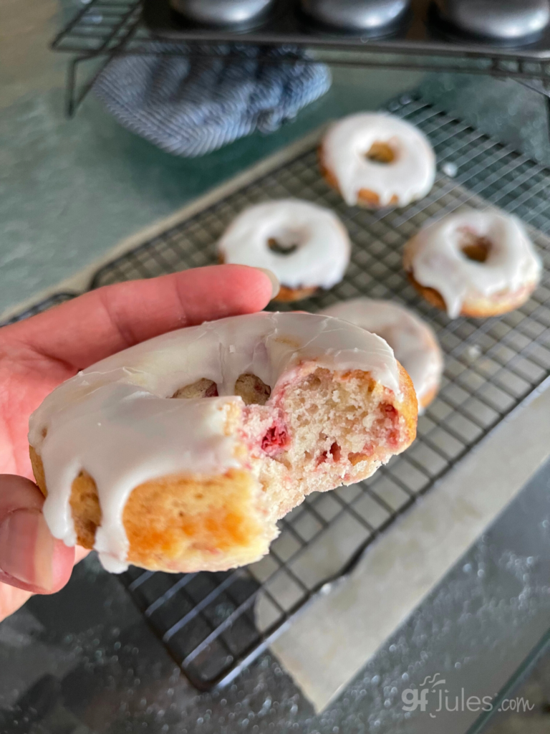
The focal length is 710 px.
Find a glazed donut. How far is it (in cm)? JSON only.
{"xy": [216, 436], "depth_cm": 14.1}
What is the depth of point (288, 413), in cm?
15.7
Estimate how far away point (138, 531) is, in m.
0.144
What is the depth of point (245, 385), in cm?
17.0
